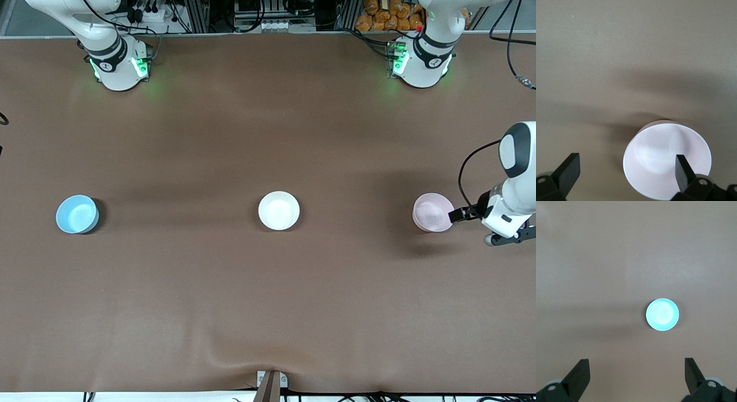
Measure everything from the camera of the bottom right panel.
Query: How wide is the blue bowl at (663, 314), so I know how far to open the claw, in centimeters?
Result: My estimate is 12.3 cm.
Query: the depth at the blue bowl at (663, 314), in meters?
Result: The blue bowl at (663, 314) sits about 0.612 m away.
